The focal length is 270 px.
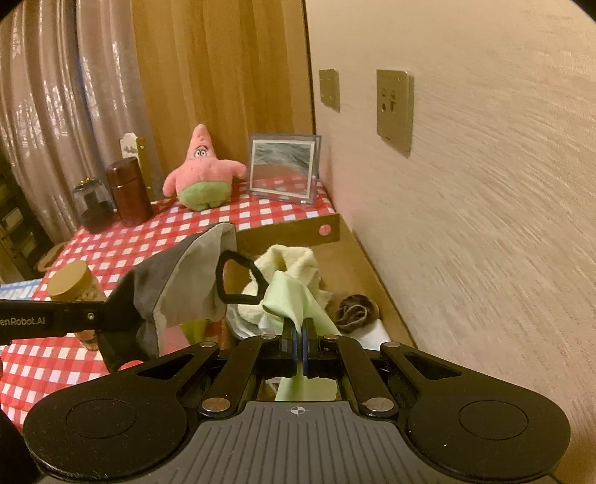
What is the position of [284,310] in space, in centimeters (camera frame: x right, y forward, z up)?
(-0.6, 13.0, -2.5)

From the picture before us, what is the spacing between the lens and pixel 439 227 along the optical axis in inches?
8.95

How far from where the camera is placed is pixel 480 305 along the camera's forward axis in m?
0.176

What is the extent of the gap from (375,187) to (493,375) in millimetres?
301

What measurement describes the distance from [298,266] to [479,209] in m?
0.224

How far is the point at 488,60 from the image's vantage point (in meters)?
0.109

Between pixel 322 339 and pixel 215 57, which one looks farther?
pixel 215 57

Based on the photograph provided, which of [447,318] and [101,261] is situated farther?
[101,261]

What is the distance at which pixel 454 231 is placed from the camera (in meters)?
0.204

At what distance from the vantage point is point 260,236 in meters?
0.531

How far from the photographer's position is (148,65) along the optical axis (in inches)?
23.28

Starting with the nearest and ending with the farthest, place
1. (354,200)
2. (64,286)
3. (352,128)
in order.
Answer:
(64,286) < (352,128) < (354,200)

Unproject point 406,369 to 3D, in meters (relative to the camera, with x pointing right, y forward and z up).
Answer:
(0.031, 0.070, -0.032)

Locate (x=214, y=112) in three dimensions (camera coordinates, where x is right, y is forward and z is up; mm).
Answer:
(-250, 727, 433)

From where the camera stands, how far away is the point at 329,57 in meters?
0.474

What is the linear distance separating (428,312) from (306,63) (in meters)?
0.750

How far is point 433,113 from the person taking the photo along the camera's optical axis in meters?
0.196

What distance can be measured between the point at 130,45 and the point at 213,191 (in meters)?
1.402

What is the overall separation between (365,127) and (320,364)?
37.6 cm

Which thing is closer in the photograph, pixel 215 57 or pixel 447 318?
pixel 447 318

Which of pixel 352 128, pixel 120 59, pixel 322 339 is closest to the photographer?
pixel 322 339

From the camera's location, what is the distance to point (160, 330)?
17.1 cm

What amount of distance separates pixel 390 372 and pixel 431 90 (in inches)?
8.91
